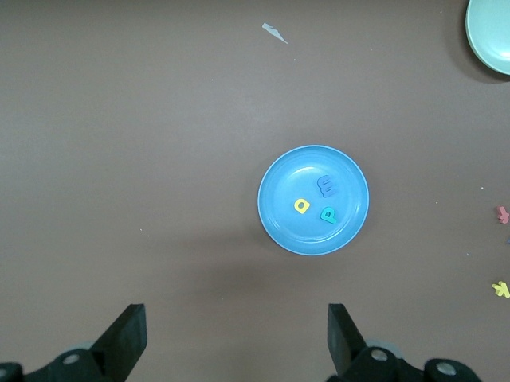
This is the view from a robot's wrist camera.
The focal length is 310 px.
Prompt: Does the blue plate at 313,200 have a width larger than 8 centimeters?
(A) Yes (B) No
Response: (A) Yes

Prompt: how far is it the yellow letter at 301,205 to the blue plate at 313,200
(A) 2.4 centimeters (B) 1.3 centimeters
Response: (A) 2.4 centimeters

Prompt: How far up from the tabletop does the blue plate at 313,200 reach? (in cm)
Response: 2.1 centimeters

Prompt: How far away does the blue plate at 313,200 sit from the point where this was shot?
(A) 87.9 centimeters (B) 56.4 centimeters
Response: (B) 56.4 centimeters

